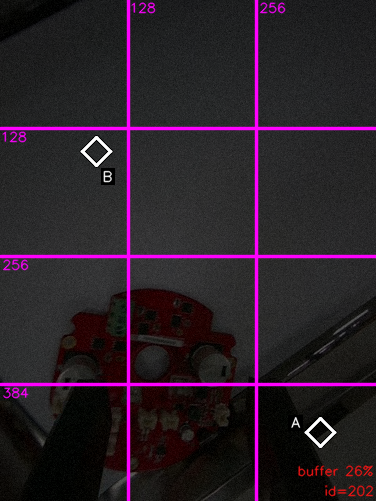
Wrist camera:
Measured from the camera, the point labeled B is 14.8 cm away.
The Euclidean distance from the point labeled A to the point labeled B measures 17.5 cm.
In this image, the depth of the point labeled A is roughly 15.0 cm.
